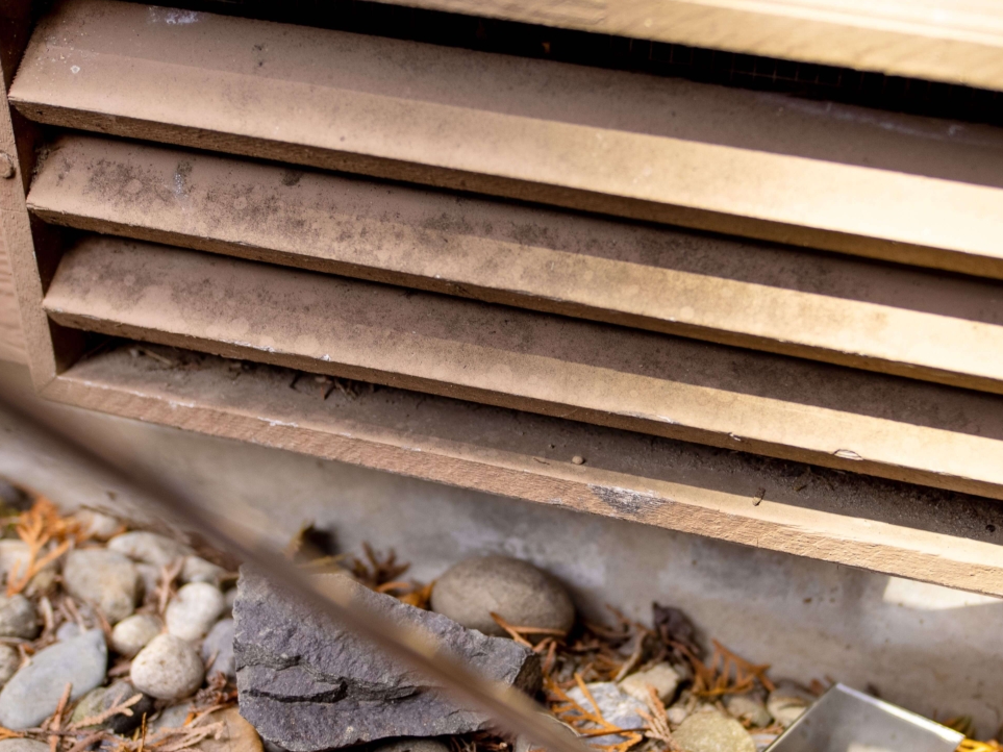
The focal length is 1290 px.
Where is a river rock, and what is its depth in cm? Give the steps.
Pixel: (352, 675)
Endpoints: (234, 665), (533, 685)
Size in pixels = √((533 − 234)² + (685 − 665)²) = 300 px
True size ≈ 9.9 cm
Distance = focal length × true size / size in pixels = 1290 × 9.9 / 300 = 42.6 cm
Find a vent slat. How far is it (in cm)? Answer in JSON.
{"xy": [650, 150], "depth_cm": 35.5}
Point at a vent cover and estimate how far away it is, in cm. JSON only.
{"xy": [650, 242], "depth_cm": 37.4}
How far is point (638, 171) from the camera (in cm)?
35.4
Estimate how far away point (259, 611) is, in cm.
43.4
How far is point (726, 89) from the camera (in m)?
0.36
